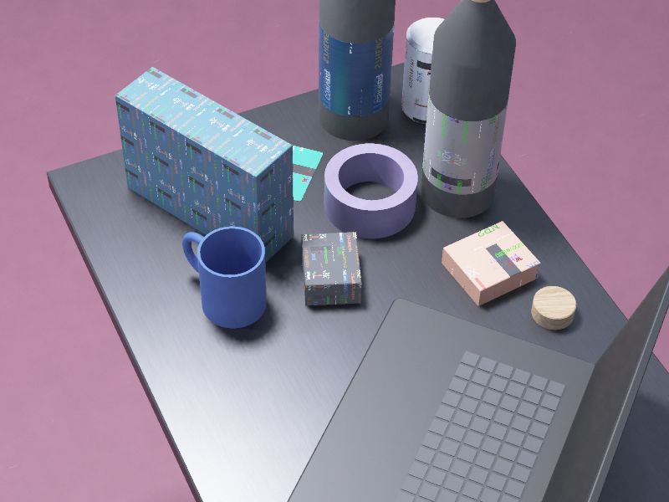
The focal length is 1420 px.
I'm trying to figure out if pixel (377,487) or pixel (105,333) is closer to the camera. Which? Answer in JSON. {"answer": "pixel (377,487)"}
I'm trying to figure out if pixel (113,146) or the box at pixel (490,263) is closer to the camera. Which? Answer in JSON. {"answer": "box at pixel (490,263)"}
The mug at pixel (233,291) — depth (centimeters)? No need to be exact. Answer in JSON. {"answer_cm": 150}
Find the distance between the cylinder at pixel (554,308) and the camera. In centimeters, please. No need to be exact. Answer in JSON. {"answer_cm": 155}
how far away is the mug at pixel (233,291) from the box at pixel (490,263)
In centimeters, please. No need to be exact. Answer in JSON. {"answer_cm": 29}
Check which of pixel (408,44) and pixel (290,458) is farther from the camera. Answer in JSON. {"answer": "pixel (408,44)"}
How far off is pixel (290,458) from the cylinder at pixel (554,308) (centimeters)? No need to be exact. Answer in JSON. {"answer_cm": 34}
